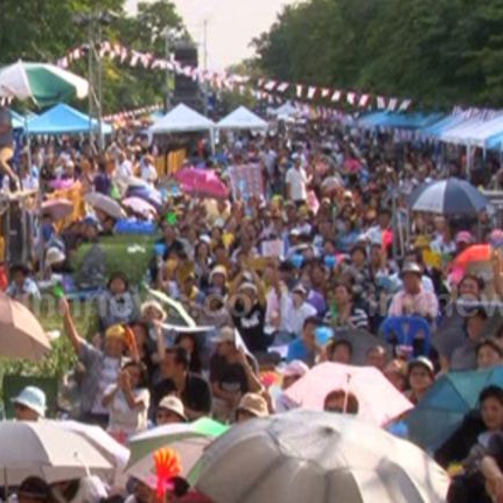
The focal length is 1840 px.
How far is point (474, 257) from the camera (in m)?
18.250
